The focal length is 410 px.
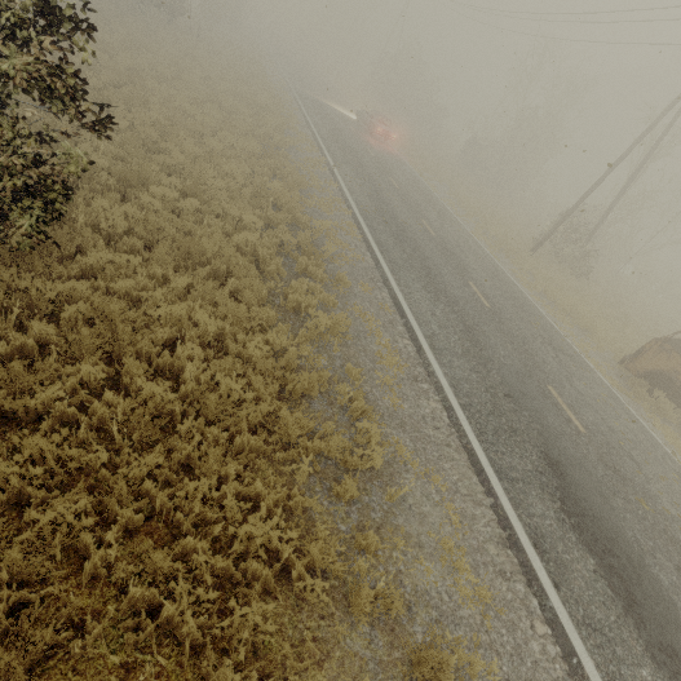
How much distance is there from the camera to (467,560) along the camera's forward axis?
6.02m

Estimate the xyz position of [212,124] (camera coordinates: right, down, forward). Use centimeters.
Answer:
(-488, -819, 1572)

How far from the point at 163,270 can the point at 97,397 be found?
322 centimetres

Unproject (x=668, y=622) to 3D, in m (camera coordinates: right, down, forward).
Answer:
(5.06, 4.35, 6.43)

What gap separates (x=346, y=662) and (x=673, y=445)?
40.6 feet

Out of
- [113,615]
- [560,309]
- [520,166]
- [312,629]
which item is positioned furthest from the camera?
[520,166]

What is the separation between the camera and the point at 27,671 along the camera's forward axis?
11.3 feet

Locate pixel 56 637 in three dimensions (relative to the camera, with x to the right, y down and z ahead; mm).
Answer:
(-2449, 2559, 3485)

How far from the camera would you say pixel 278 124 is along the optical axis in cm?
1983

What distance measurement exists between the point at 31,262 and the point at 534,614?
930 centimetres

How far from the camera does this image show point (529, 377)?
10.8 meters

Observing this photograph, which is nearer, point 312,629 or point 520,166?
point 312,629

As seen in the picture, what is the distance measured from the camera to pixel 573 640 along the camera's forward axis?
559 centimetres

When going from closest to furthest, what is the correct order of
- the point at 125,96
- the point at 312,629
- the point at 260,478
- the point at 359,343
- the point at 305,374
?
the point at 312,629, the point at 260,478, the point at 305,374, the point at 359,343, the point at 125,96

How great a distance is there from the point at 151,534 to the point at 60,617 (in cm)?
110

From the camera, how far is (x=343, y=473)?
625 cm

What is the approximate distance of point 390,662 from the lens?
4556mm

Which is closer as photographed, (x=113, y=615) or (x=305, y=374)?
(x=113, y=615)
